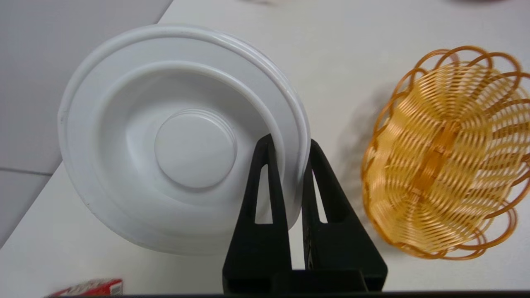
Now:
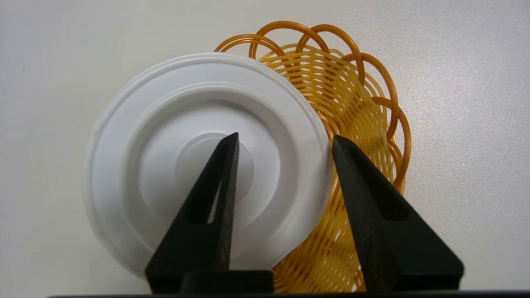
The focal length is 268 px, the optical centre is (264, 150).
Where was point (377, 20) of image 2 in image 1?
[501, 64]
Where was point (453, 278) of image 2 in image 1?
on the gripper
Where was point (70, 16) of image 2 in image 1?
[278, 21]
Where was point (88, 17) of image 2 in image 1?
[292, 24]
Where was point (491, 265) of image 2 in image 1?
out of view
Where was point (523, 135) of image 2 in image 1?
out of view
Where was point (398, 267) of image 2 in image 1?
on the gripper
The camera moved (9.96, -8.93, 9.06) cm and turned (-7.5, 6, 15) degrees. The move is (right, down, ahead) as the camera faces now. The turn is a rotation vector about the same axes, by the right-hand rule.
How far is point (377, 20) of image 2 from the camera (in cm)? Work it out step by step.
Match in image 1: (501, 64)
Lens distortion: small
Without the rotation = (501, 64) rotated by (7.5, -6, -15) degrees = (435, -23)
Parallax in x = 435 − 377 = 58 px
Pixels from centre = 435 − 264 = 171 px
Depth = (focal length × move right − pixels from centre × move ahead) / parallax = (268 × 9.96 − 171 × 9.06) / 58 = (2669.28 − 1549.26) / 58 = 1120.02 / 58 = 19.3 cm
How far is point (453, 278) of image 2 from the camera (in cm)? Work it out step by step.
Match in image 1: it moves with the camera, so can't triangulate
Depth ≈ 7.9 cm
